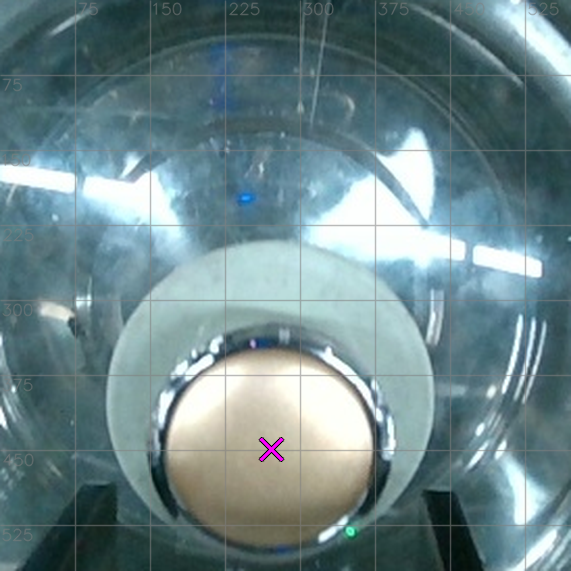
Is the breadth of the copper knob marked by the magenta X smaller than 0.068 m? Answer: yes
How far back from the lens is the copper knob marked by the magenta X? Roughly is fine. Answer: Estimated at 0.14 m.
